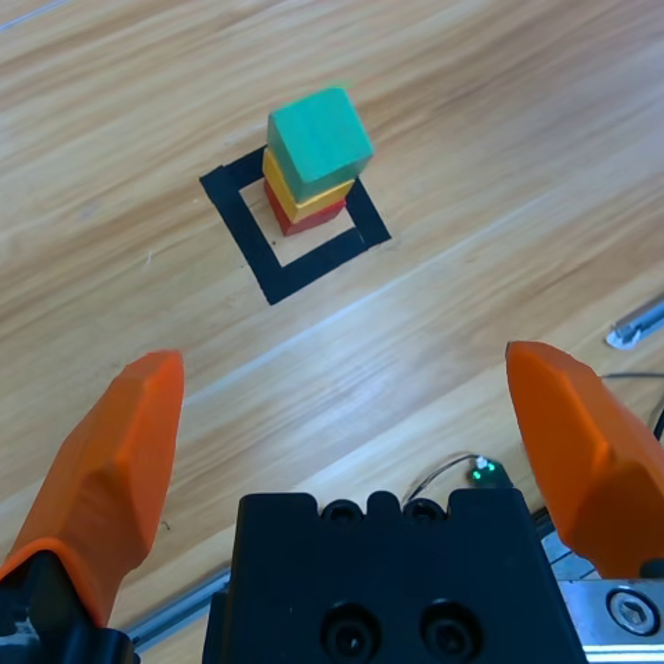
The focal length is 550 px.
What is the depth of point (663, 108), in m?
0.432
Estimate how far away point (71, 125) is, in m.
0.373
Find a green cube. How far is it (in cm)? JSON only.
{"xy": [318, 139], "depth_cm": 27.3}
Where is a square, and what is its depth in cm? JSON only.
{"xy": [278, 282], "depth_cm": 38.7}
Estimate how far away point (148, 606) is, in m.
0.365
